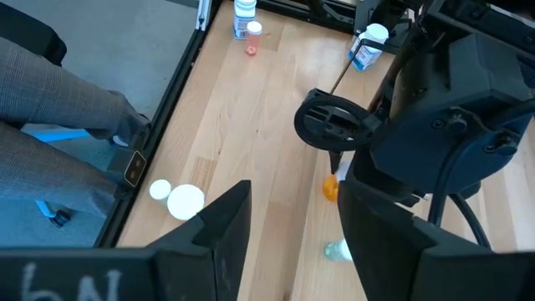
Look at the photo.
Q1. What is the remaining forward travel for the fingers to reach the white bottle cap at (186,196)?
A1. 20.6 cm

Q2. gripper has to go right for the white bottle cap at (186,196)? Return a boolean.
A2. false

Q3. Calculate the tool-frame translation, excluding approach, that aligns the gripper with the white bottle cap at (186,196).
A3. left by 11.3 cm; down by 12.3 cm

